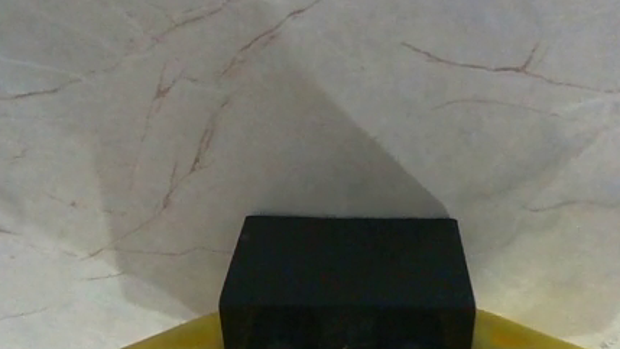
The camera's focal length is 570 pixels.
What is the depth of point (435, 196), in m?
0.084
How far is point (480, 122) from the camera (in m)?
0.079
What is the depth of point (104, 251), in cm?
9.3
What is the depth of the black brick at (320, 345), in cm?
7.2
